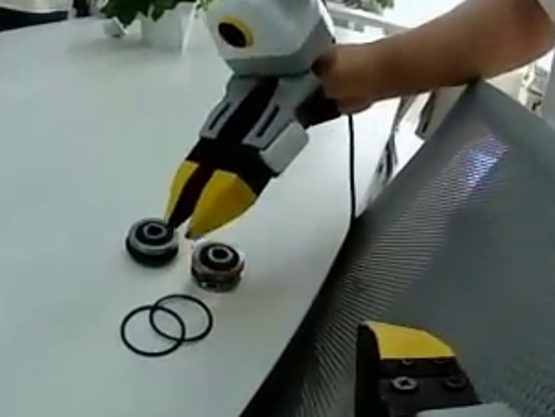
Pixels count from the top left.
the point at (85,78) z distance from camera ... 25 in
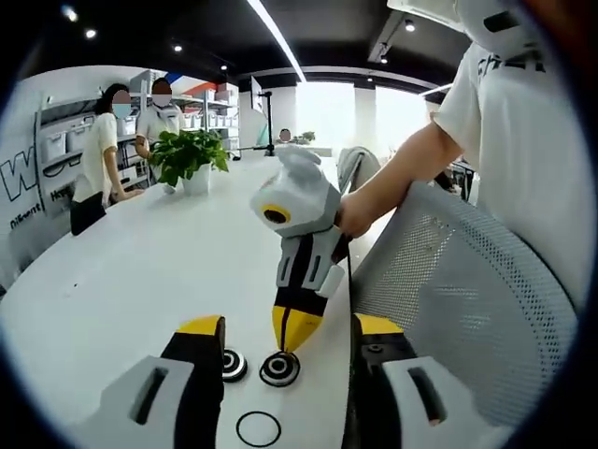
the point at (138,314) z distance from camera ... 9 in
